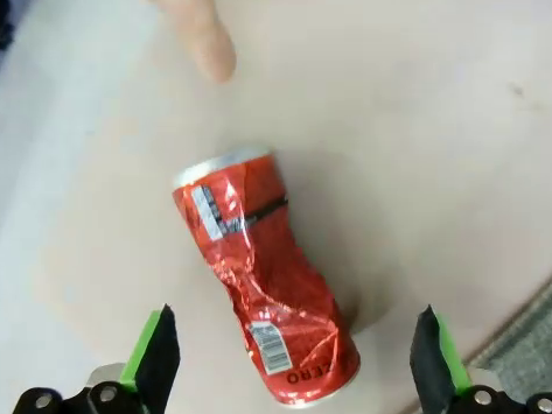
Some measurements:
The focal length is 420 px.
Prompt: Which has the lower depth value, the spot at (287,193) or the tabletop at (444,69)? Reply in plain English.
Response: Between the spot at (287,193) and the tabletop at (444,69), the one more in the foreground is the tabletop at (444,69).

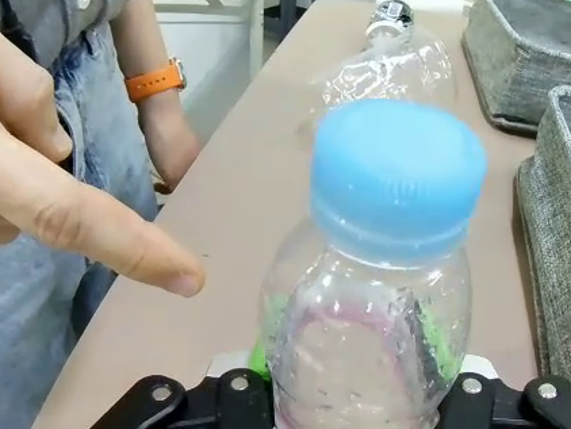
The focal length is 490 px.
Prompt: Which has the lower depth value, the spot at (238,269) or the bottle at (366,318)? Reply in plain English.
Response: Between the spot at (238,269) and the bottle at (366,318), the one more in the foreground is the bottle at (366,318).

